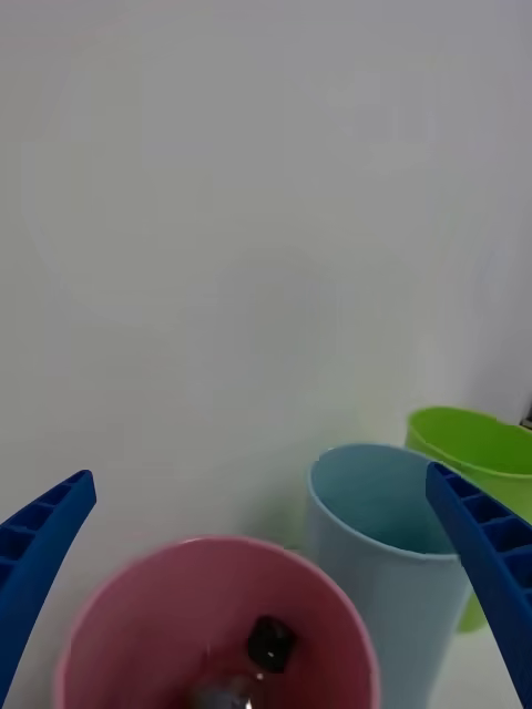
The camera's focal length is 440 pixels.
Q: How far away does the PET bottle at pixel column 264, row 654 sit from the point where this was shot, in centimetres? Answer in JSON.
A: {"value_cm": 29.3}
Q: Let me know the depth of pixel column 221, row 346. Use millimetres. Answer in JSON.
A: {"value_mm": 383}
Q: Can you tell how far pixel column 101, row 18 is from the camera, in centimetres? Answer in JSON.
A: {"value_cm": 26.0}
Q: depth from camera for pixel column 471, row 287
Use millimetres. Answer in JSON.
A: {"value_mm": 652}
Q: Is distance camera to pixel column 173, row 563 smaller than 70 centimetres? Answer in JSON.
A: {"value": true}
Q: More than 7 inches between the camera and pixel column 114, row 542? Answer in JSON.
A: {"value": true}
